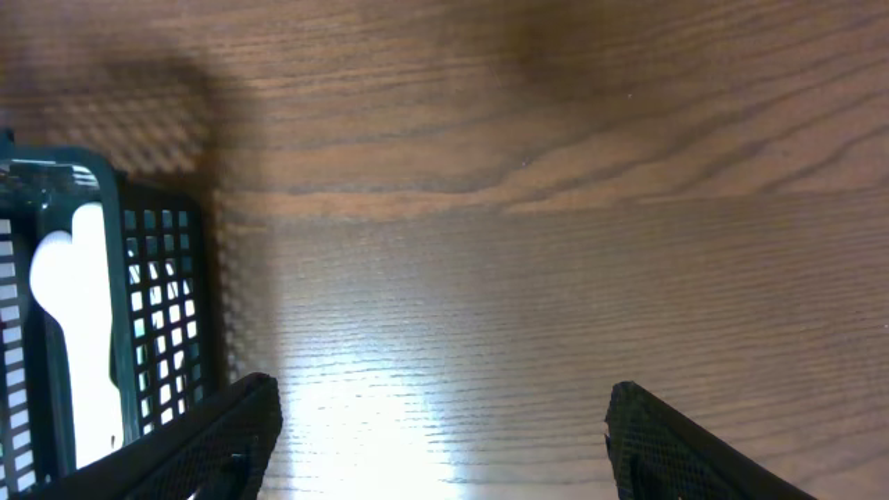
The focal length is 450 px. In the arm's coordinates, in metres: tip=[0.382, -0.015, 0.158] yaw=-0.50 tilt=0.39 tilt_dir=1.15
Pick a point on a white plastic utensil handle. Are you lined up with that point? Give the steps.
White plastic utensil handle: pixel (70, 264)
Spot straight below the gripper: (452, 298)
Error right in the image ~ -0.222 m
Error up in the image ~ 0.019 m
Image right, in the arm's axes = (cos(yaw), sin(yaw)) = (cos(-0.50), sin(-0.50)) = (0.878, -0.479)
Image up, in the arm's axes = (-sin(yaw), cos(yaw)) = (0.479, 0.878)
Move = error right * image right + error up * image up = -0.222 * (0.878, -0.479) + 0.019 * (0.479, 0.878) = (-0.186, 0.123) m
Goal = tip + move = (0.382, -0.015) + (-0.186, 0.123) = (0.196, 0.108) m
Distance to move = sqrt((-0.186)**2 + 0.123**2) = 0.223 m
Lined up (within 0.02 m)? 0.223 >= 0.02, so no
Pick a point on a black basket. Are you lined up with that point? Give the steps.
Black basket: pixel (177, 353)
Spot straight below the gripper: (452, 298)
Error right in the image ~ -0.141 m
Error up in the image ~ -0.024 m
Image right, in the arm's axes = (cos(yaw), sin(yaw)) = (cos(-0.50), sin(-0.50)) = (0.878, -0.479)
Image up, in the arm's axes = (-sin(yaw), cos(yaw)) = (0.479, 0.878)
Move = error right * image right + error up * image up = -0.141 * (0.878, -0.479) + (-0.024) * (0.479, 0.878) = (-0.135, 0.046) m
Goal = tip + move = (0.382, -0.015) + (-0.135, 0.046) = (0.247, 0.031) m
Distance to move = sqrt((-0.135)**2 + 0.046**2) = 0.143 m
Lined up (within 0.02 m)? 0.143 >= 0.02, so no
